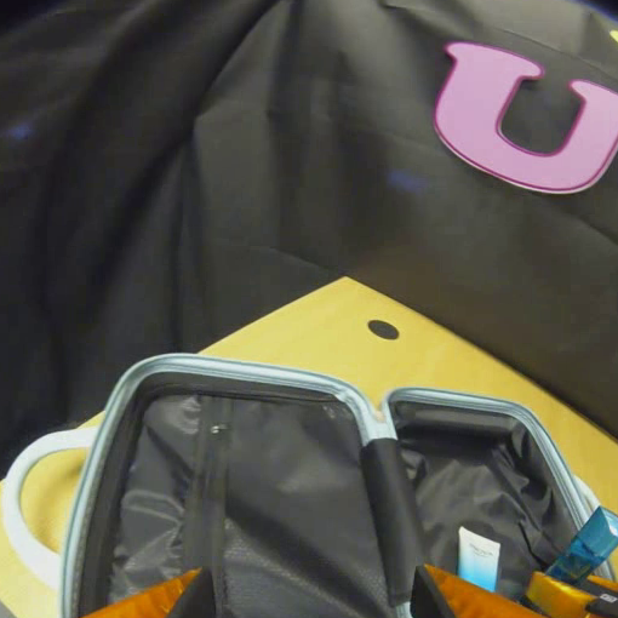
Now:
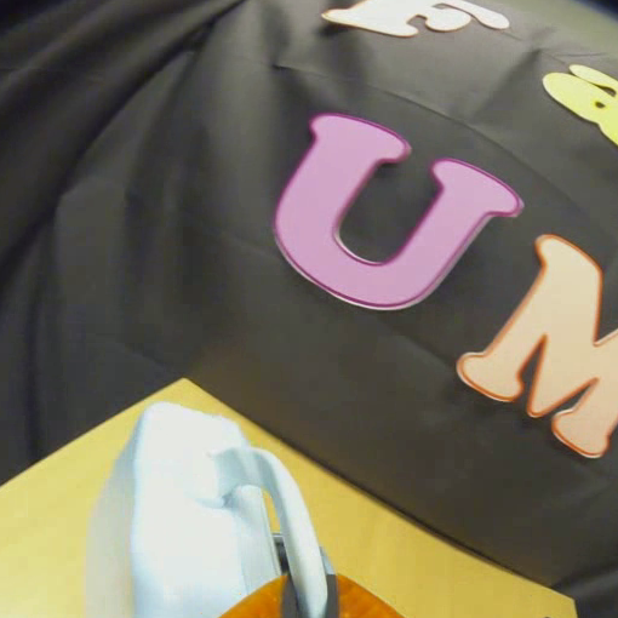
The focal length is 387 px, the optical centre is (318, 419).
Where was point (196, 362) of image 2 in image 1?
[358, 260]
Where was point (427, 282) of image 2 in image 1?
[593, 171]
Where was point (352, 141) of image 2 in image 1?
[490, 61]
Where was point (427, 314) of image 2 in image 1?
[594, 203]
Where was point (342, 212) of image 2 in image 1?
[501, 114]
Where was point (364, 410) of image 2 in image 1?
[545, 296]
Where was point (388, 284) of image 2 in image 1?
[558, 171]
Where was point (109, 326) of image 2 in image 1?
[263, 233]
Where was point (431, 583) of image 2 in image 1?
[614, 478]
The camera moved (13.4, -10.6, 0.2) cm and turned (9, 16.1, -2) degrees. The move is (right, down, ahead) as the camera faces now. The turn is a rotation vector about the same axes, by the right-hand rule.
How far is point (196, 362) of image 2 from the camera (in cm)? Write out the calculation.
In image 1: (358, 260)
Lens distortion: too large to triangulate
Estimated depth ≈ 70.2 cm
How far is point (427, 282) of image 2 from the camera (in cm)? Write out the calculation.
In image 1: (593, 171)
Lens distortion: too large to triangulate
Estimated depth ≈ 49.1 cm
